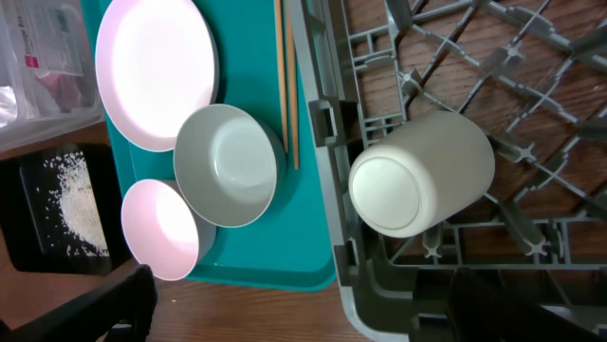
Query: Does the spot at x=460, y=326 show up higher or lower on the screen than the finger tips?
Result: lower
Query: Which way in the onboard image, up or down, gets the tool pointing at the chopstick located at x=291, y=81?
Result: up
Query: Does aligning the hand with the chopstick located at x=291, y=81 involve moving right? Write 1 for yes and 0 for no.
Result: 0
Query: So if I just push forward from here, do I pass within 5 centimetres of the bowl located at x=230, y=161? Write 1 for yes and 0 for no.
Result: 0
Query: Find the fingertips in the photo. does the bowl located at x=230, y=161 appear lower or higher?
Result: higher
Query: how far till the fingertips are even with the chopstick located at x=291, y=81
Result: 23.5 centimetres
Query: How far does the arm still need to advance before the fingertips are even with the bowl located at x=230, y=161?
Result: 24.3 centimetres
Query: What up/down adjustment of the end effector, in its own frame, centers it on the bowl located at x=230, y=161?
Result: down 6.3 centimetres
